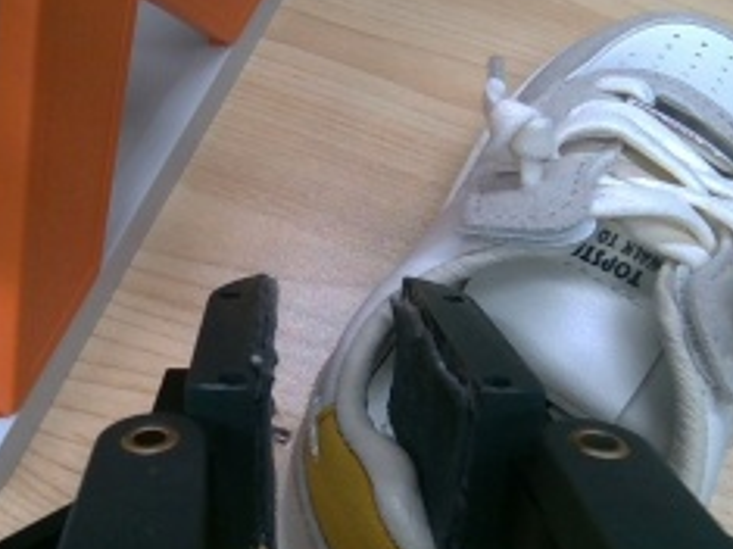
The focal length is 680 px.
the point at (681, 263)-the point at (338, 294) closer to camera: the point at (681, 263)
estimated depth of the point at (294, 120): 18.6 centimeters
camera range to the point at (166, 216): 16.8 centimeters
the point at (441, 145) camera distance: 18.8 centimeters
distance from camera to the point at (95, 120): 11.9 centimeters
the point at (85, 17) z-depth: 10.5 centimeters
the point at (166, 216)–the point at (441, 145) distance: 7.6 centimeters
